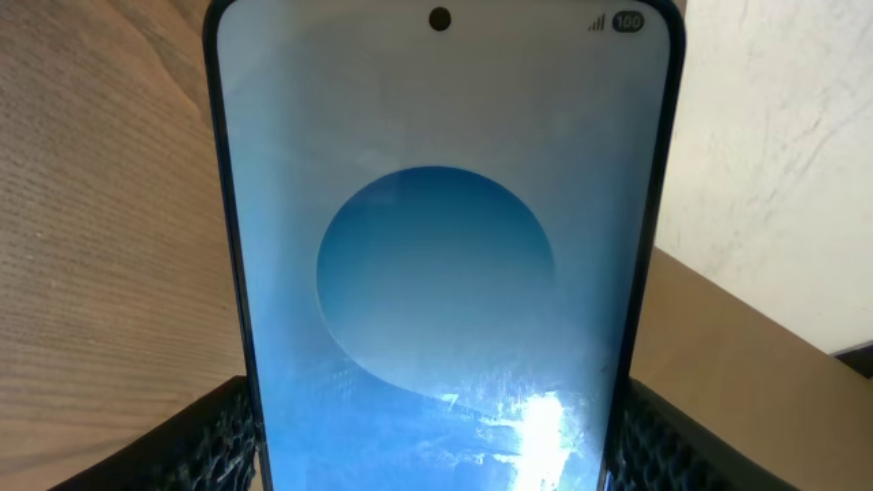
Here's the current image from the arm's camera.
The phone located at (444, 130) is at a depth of 0.072 meters.
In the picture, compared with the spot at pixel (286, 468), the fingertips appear higher.
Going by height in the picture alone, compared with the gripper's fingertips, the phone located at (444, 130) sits higher.
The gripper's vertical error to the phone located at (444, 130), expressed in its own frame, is 0.057 meters up.
